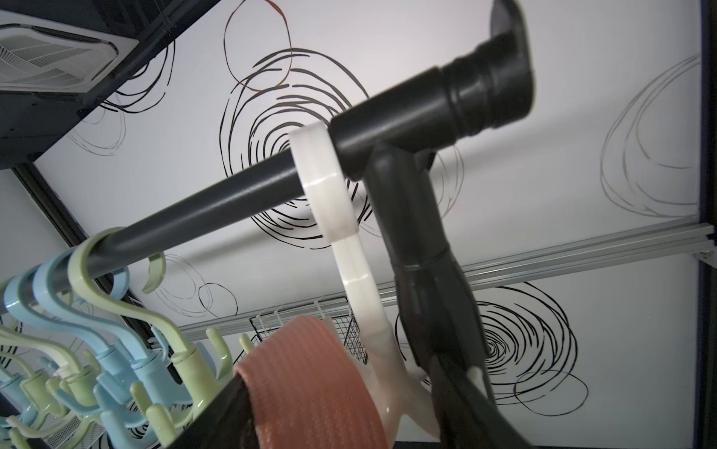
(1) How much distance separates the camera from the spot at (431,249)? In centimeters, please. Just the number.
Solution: 9
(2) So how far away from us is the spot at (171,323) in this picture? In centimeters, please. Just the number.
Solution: 16
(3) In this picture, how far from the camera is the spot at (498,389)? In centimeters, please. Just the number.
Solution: 54
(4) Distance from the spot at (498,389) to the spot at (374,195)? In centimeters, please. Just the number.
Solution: 63
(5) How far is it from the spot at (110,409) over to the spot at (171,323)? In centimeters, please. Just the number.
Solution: 9
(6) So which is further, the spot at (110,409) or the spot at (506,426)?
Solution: spot at (110,409)
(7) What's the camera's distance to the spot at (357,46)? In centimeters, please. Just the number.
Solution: 36
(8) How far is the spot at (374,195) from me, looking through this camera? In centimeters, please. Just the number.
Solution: 9
